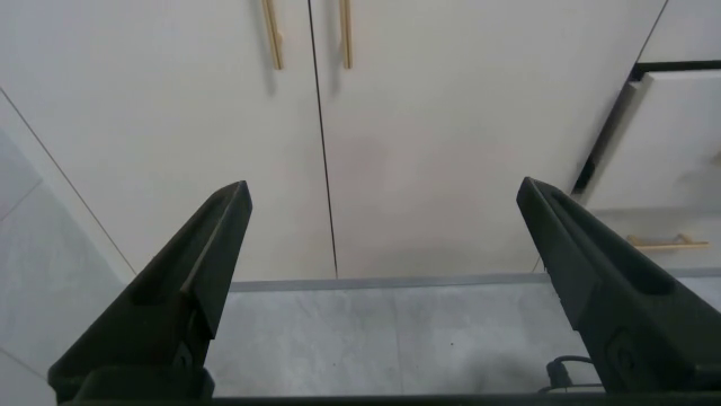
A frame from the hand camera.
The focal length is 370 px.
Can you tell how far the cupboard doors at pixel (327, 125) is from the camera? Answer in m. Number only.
0.481
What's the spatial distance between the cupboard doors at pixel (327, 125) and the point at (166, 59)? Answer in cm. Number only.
19.9
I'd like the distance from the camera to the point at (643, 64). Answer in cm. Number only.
45.1
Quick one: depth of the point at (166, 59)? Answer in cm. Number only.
41.2
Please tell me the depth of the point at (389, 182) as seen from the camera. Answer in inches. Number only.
21.8
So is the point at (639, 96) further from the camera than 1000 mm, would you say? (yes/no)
no
